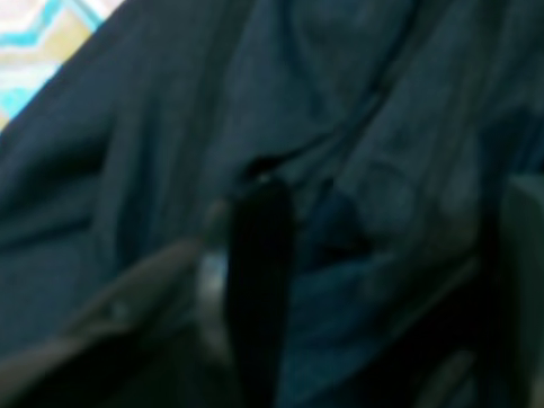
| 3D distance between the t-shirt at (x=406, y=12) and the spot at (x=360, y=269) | 5.2 centimetres |
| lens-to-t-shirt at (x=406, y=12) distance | 12.1 centimetres |
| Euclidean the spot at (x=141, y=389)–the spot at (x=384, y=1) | 8.4 centimetres |
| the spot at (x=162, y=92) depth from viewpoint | 14.2 centimetres |
